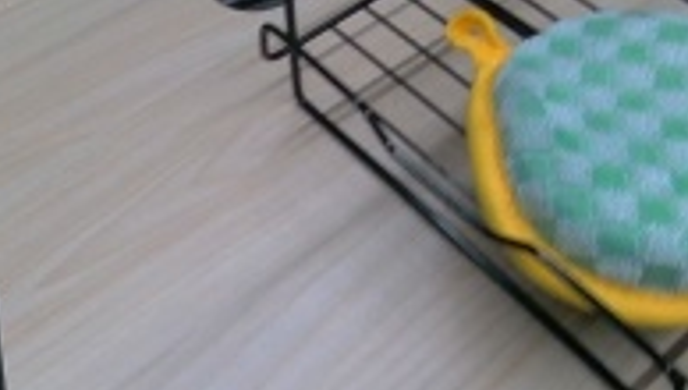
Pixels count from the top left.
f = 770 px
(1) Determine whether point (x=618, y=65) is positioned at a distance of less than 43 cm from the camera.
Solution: Yes
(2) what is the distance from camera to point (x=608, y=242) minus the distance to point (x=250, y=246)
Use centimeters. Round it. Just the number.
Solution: -7
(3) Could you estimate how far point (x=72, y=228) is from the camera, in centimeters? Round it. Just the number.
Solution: 30
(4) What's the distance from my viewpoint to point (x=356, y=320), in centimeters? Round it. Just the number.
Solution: 28
